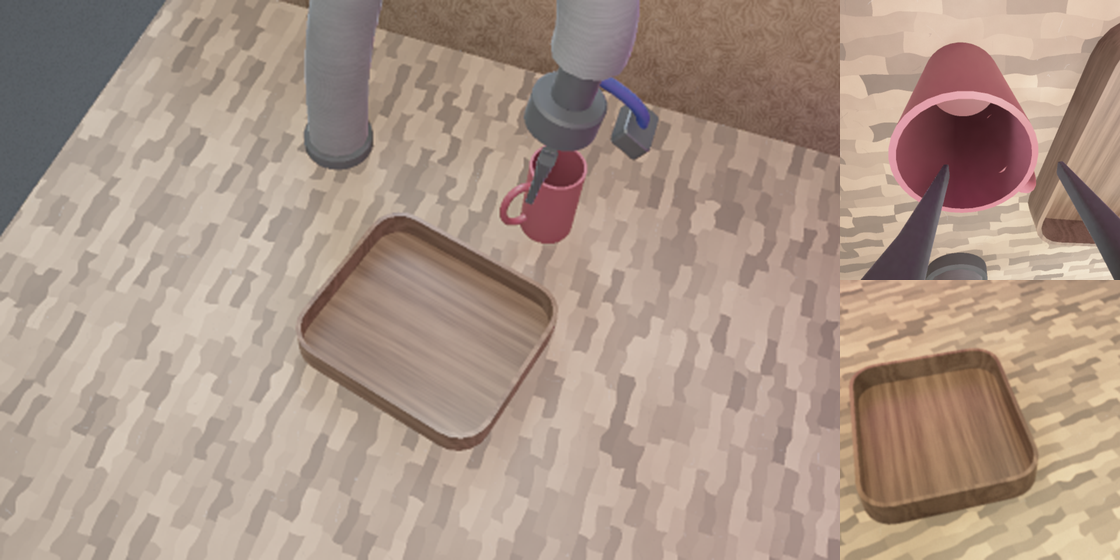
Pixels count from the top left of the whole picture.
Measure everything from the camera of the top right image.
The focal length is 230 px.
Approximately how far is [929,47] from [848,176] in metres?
0.157

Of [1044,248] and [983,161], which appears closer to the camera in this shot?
[983,161]

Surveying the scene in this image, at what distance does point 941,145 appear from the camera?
0.526 feet

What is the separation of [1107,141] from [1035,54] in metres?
0.128

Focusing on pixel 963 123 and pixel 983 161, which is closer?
pixel 983 161

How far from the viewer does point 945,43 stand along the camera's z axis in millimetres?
182

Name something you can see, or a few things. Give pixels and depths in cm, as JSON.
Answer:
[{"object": "tray", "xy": [1119, 138], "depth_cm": 24.0}, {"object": "mug", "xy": [964, 133], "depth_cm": 18.5}]

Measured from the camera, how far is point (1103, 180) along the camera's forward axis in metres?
0.272

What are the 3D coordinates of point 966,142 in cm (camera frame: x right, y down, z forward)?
(-1.0, 0.2, 17.3)

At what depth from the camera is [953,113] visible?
0.210 metres

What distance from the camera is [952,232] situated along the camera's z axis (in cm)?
30.2

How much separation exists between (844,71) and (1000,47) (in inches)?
4.96

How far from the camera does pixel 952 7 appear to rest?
17.0cm

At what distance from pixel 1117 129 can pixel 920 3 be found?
0.218 meters

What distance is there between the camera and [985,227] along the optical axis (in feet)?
0.995

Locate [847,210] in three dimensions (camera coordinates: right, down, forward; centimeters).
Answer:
(-14.9, 7.9, 26.6)

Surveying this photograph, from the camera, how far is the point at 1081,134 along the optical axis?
19.1 centimetres
